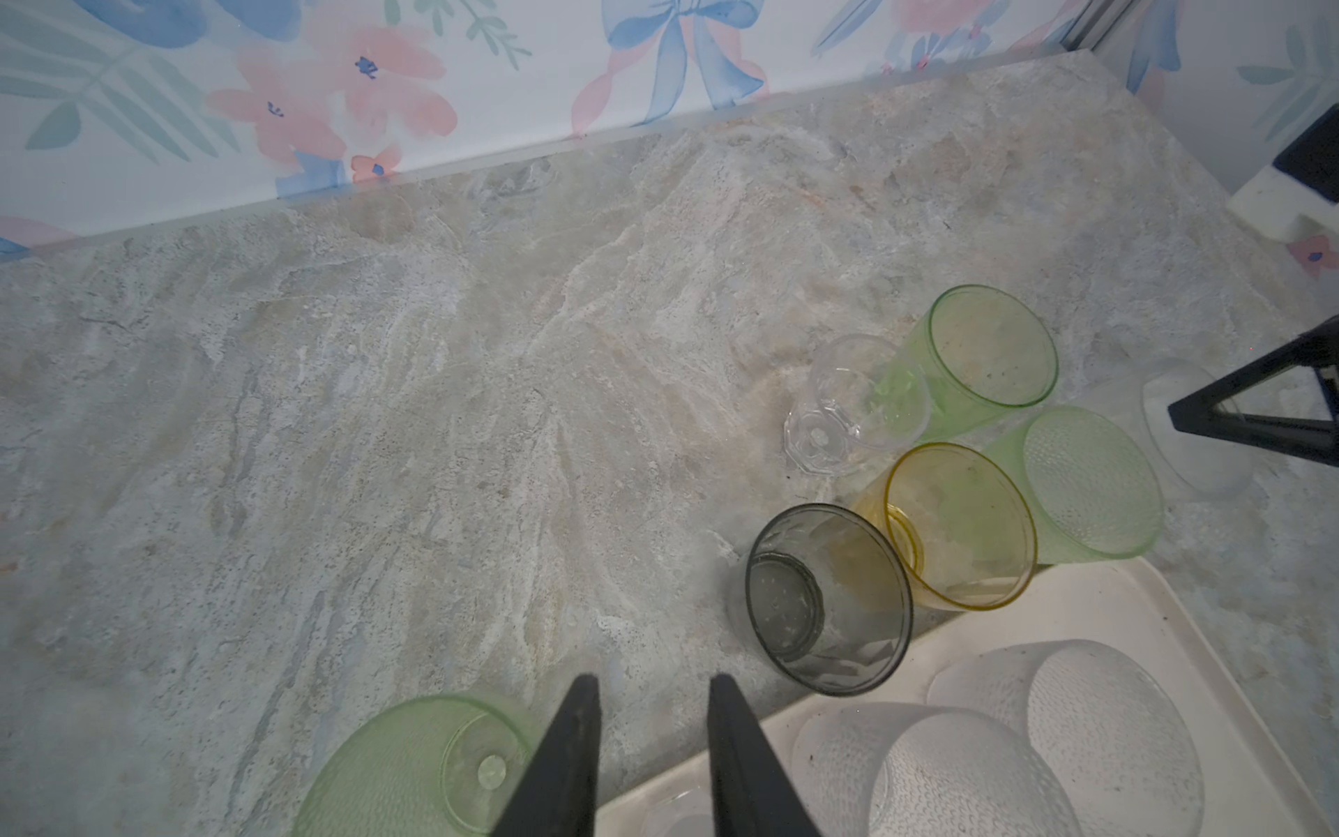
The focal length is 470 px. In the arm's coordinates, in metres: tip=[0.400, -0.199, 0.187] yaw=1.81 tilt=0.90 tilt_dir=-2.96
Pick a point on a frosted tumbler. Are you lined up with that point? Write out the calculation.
Frosted tumbler: at (1071, 692)
Spot straight below the gripper: (631, 674)
Error right in the image ≈ 0.178 m
Error up in the image ≈ -0.007 m
Image right, in the arm's axes = (cos(yaw), sin(yaw)) = (cos(1.81), sin(1.81)) = (-0.237, 0.972)
Image up, in the arm's axes = (-sin(yaw), cos(yaw)) = (-0.972, -0.237)
Move = error right × image right + error up × image up = 0.178 × (-0.237, 0.972) + (-0.007) × (-0.972, -0.237) = (-0.035, 0.175) m
New position = tip + move = (0.400, -0.199) + (-0.035, 0.175) = (0.365, -0.024) m
Length of the move = √((-0.035)² + 0.175²) = 0.178 m
Lined up (within 0.02 m)? 0.178 ≥ 0.02, so no
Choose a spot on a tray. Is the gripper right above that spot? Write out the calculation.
Tray: at (1113, 602)
Spot straight below the gripper: (631, 674)
Error right in the image ≈ 0.298 m
Error up in the image ≈ 0.033 m
Image right, in the arm's axes = (cos(yaw), sin(yaw)) = (cos(1.81), sin(1.81)) = (-0.237, 0.972)
Image up, in the arm's axes = (-sin(yaw), cos(yaw)) = (-0.972, -0.237)
Move = error right × image right + error up × image up = 0.298 × (-0.237, 0.972) + 0.033 × (-0.972, -0.237) = (-0.103, 0.282) m
New position = tip + move = (0.400, -0.199) + (-0.103, 0.282) = (0.297, 0.083) m
Length of the move = √((-0.103)² + 0.282²) = 0.300 m
Lined up (within 0.02 m)? 0.300 ≥ 0.02, so no
